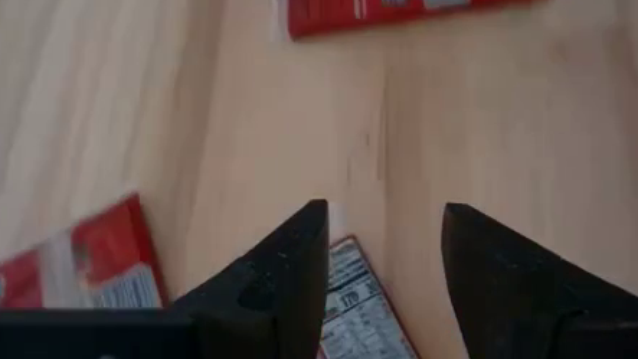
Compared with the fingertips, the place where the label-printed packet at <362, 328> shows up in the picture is lower.
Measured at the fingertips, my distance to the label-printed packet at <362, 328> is 0.135 m.
